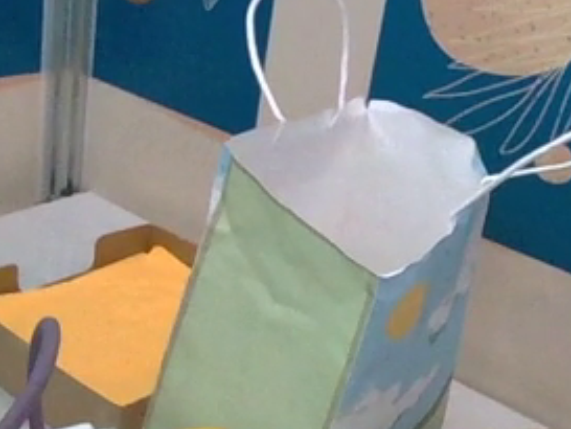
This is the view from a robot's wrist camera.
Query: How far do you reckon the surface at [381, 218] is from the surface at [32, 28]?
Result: 617 millimetres
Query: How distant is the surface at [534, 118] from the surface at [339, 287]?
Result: 383 millimetres
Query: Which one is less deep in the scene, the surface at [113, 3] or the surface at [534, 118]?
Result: the surface at [534, 118]
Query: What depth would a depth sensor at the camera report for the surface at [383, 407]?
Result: 401 millimetres
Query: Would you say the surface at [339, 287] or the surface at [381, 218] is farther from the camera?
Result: the surface at [381, 218]
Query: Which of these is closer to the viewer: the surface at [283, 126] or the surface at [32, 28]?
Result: the surface at [283, 126]
